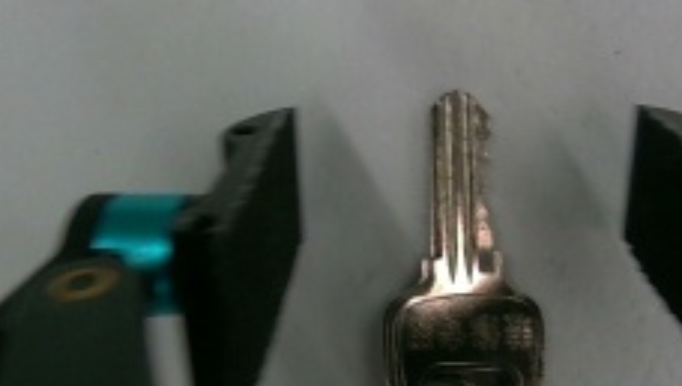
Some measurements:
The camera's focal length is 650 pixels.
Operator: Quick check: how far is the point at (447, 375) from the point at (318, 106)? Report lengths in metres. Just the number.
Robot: 0.050
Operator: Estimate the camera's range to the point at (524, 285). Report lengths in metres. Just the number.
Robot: 0.111
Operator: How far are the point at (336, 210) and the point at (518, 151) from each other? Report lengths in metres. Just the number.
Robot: 0.033
